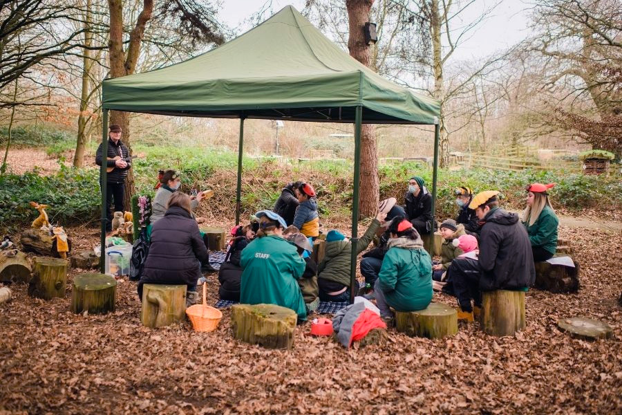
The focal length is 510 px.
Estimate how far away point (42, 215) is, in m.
7.270
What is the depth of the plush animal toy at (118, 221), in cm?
808.6
